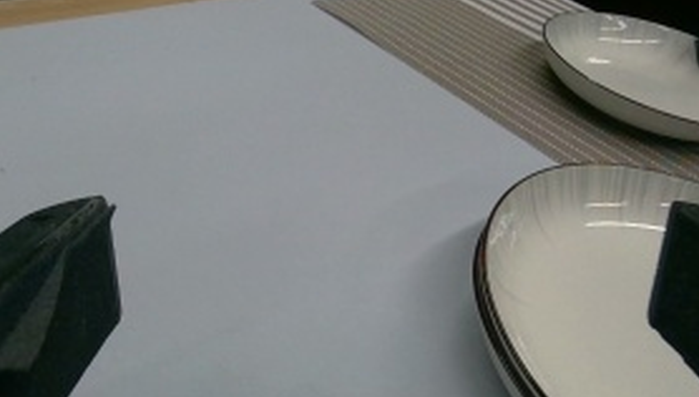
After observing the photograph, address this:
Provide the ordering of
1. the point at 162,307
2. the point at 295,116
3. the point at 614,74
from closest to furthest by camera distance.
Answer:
the point at 162,307 → the point at 295,116 → the point at 614,74

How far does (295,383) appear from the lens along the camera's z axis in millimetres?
203

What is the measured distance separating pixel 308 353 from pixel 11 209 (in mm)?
151

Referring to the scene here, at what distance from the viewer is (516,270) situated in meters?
0.242

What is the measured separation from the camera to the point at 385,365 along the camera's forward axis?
217 mm

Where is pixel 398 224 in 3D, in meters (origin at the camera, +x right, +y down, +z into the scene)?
(0.025, 0.013, 0.281)

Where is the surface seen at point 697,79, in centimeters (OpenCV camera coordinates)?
(29.3, -10.1, 46.7)

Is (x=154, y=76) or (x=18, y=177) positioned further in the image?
(x=154, y=76)

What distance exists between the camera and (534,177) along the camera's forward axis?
260 millimetres

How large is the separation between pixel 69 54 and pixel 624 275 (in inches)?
14.08

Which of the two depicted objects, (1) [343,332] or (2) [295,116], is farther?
(2) [295,116]

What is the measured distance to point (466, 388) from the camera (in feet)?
0.708

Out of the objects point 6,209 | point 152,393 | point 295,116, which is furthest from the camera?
point 295,116

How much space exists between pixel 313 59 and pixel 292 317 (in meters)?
0.234

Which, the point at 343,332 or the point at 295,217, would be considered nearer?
the point at 343,332

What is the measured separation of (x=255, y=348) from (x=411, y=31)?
13.21 inches

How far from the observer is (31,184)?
25.7cm

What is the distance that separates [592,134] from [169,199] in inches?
11.28

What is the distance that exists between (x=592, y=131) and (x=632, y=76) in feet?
0.400

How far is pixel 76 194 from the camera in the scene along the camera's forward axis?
257 mm

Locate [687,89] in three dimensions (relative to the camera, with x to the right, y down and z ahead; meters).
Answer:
(0.284, -0.092, 0.466)

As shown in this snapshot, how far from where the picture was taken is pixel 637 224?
281 mm

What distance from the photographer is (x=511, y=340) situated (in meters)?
0.203
